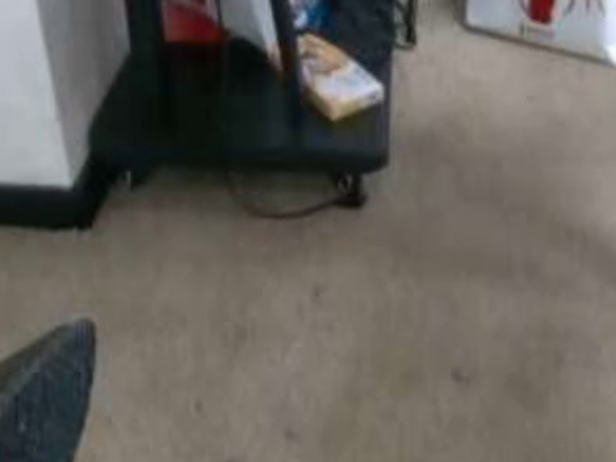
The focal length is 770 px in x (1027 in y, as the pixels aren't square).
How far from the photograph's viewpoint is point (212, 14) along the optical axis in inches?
47.23

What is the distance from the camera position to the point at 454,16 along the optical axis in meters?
1.50

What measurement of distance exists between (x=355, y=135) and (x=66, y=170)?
1.279 feet

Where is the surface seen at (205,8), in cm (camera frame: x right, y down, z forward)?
(-15.6, -25.3, 119.9)

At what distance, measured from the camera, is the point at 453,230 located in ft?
3.43

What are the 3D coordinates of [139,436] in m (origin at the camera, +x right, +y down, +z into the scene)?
(-0.180, 0.166, 0.812)

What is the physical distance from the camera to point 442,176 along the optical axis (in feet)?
3.73

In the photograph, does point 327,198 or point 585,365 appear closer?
point 585,365

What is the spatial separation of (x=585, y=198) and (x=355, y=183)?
0.34 m

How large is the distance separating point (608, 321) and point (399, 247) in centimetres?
27.6

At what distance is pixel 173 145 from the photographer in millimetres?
1065

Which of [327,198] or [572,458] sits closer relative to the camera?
[572,458]

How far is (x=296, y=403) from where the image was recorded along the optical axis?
0.84m

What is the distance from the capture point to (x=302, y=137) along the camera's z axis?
1070 mm

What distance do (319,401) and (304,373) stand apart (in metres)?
0.04

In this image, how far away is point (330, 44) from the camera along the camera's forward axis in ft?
3.87

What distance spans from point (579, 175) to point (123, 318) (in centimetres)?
67.7

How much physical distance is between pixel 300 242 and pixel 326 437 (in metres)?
0.28

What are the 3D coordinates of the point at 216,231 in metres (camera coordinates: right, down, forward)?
(-0.124, 0.003, 1.052)

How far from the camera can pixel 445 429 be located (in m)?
0.81
